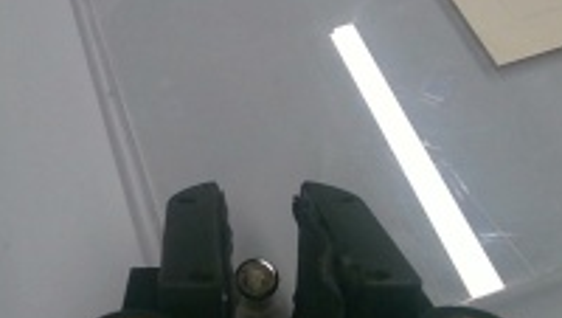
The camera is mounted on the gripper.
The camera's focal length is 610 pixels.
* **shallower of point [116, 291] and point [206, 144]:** Point [116, 291]
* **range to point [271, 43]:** 17.1 centimetres
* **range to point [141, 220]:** 13.5 centimetres
